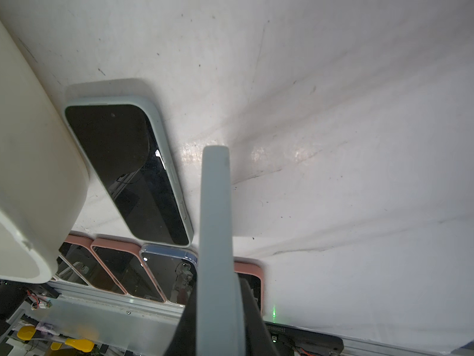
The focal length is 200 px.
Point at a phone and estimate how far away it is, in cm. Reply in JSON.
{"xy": [116, 128], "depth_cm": 13.9}
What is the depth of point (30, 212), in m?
0.117
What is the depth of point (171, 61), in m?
0.114
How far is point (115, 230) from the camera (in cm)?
24.2
